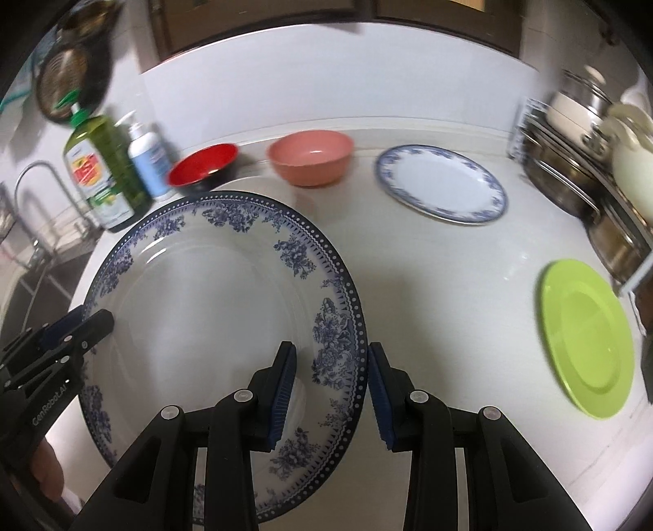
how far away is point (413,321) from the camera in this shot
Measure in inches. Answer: Seen from the camera, point (413,321) lies at a depth of 7.9 inches.
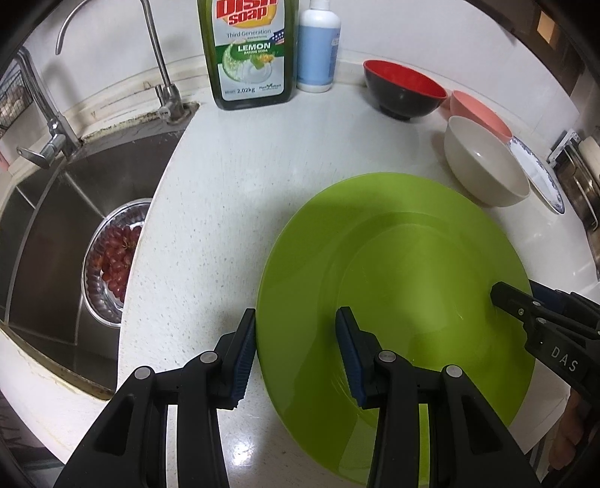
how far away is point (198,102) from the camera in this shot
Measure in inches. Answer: Seen from the camera, point (198,102) lies at a depth of 9.6 inches.
